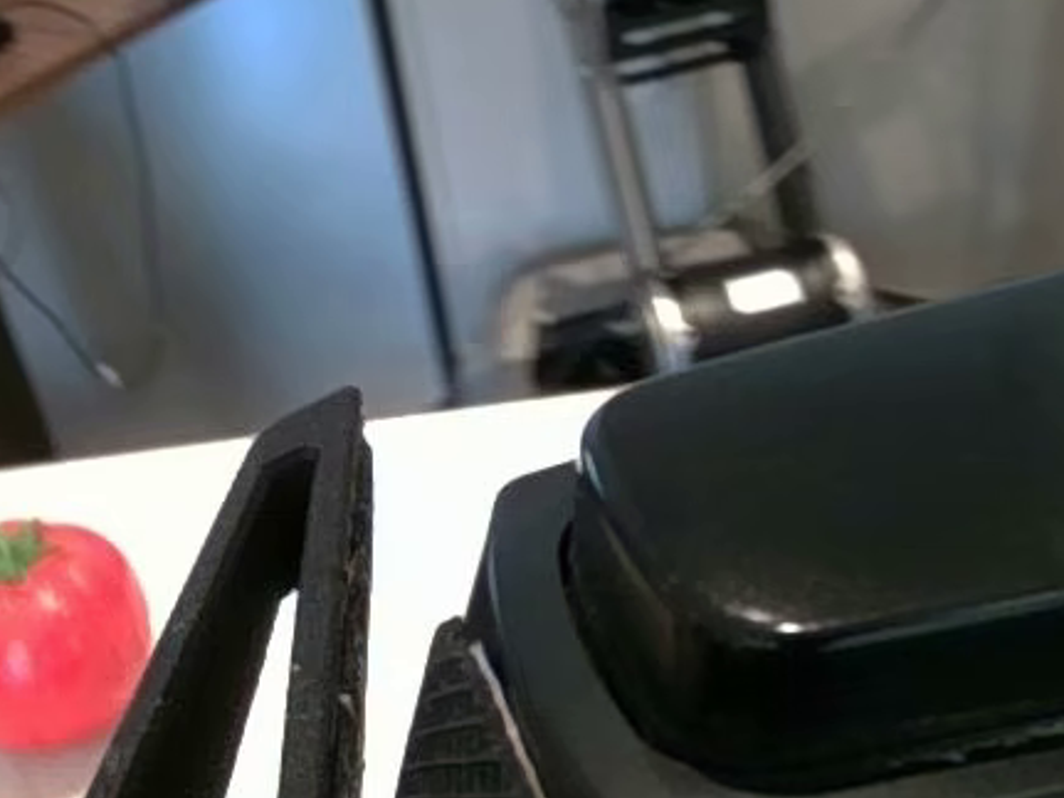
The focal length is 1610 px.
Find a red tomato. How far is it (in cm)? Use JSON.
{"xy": [30, 631], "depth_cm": 50.7}
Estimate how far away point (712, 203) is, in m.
1.518
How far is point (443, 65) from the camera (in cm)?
178.6
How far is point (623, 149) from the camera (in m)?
1.398
